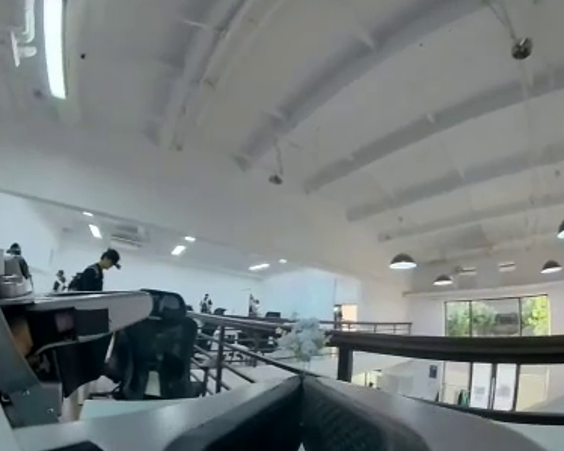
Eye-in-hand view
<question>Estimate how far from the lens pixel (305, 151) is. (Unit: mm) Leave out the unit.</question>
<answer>3694</answer>
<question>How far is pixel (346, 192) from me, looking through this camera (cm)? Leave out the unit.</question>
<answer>455.6</answer>
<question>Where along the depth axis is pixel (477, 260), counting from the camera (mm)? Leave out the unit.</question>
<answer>4769</answer>
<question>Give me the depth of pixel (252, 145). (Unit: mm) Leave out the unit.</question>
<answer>3599</answer>
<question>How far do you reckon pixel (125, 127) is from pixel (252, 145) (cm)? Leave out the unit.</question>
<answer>193.4</answer>
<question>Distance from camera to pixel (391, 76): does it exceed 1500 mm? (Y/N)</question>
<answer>Y</answer>
